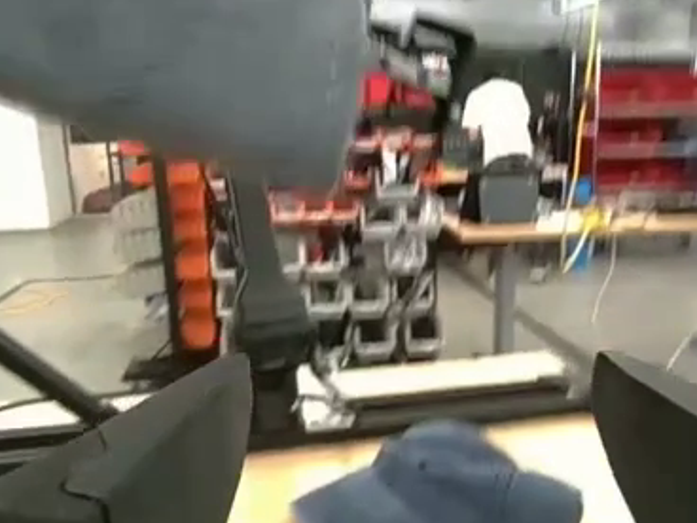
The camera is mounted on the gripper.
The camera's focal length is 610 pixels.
* **remaining stroke from fingertips to the hat (inches):** 11.1
* **finger alignment to the hat (inches; positive means right and down):** 2.1, 10.8
